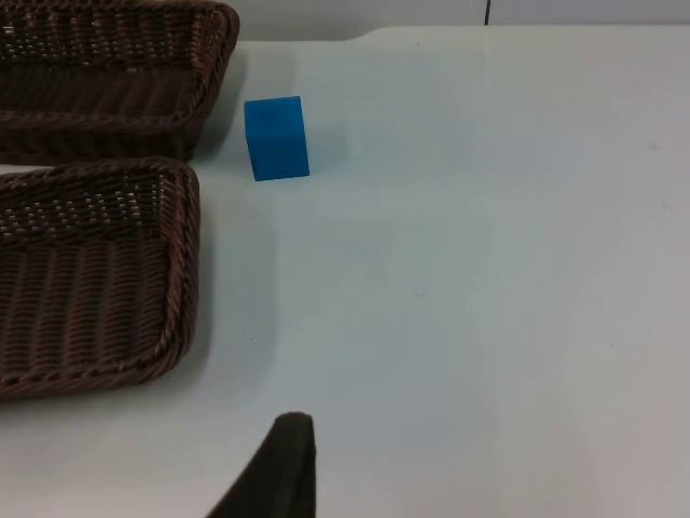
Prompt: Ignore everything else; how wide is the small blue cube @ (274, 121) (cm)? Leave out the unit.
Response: 4.7

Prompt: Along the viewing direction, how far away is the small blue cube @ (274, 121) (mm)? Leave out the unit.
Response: 547

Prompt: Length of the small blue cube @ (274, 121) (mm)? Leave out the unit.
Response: 66

